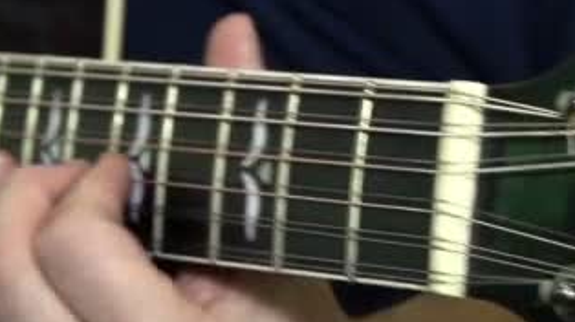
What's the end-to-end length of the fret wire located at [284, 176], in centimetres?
5.0
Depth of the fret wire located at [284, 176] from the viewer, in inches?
23.8
